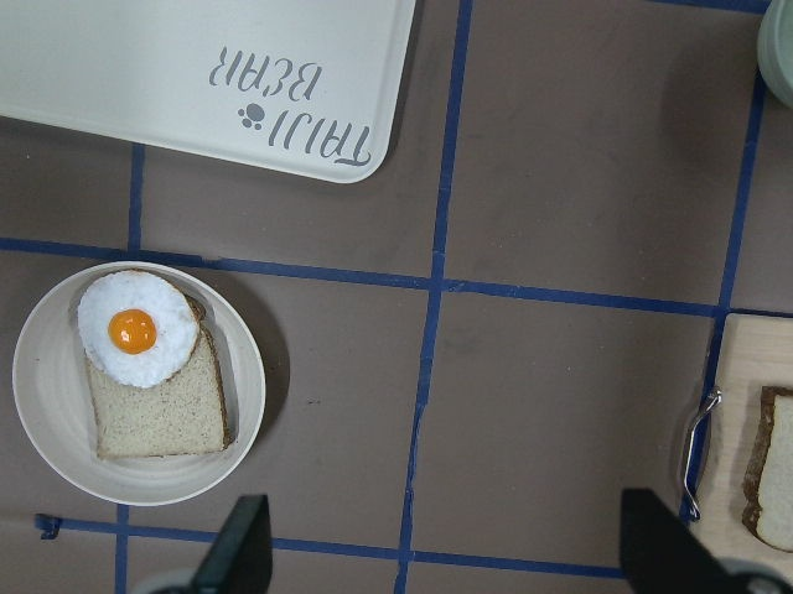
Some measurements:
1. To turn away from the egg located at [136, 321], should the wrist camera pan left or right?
right
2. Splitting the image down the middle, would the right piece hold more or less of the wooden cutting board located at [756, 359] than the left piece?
more
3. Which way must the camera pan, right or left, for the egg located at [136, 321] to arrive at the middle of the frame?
left
